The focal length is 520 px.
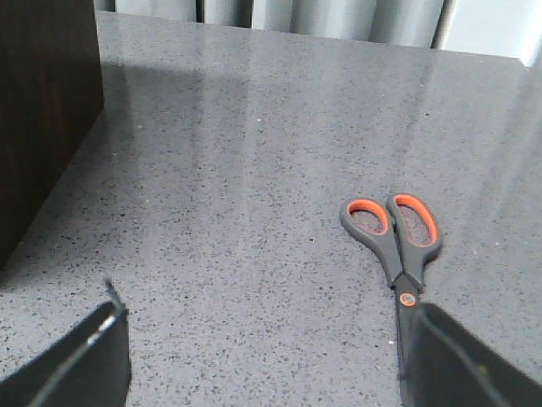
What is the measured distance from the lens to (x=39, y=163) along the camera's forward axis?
0.394 meters

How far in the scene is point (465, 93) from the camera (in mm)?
634

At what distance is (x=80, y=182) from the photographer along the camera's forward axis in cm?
43.8

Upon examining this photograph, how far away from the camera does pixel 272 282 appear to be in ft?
1.228

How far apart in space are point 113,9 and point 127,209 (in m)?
0.445

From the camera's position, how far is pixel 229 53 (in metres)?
0.664

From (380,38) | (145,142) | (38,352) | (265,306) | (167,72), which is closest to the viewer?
(38,352)

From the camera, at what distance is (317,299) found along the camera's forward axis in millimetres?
366

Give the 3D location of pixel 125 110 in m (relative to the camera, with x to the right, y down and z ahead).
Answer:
(-0.147, -0.094, 0.534)

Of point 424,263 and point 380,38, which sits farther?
point 380,38

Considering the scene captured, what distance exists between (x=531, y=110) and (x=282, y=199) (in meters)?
0.356

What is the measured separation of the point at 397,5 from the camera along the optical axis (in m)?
0.727

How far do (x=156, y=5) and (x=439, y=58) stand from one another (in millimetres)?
390

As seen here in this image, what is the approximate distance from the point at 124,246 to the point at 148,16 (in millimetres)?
450

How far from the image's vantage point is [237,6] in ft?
2.400

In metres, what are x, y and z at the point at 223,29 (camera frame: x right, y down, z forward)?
(-0.065, -0.238, 0.719)

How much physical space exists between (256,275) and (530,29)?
558 mm

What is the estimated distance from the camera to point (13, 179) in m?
0.356

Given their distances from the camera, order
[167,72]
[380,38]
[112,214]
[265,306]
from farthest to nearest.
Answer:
[380,38], [167,72], [112,214], [265,306]

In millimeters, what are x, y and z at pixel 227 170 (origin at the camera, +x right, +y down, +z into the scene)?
(-39, -29, 472)

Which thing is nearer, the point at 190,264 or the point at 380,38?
the point at 190,264

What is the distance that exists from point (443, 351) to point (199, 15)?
2.405ft

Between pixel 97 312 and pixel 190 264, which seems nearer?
pixel 97 312
